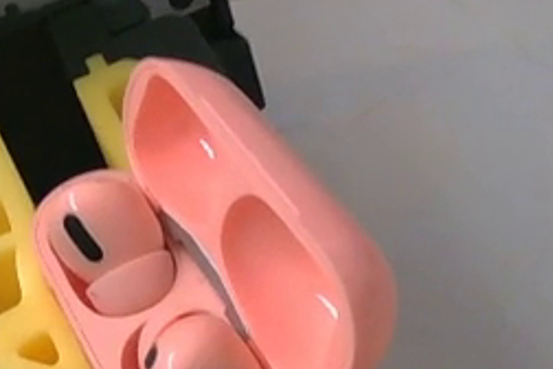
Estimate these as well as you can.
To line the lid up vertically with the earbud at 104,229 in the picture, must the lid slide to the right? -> no
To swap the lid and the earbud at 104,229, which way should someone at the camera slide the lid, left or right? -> left
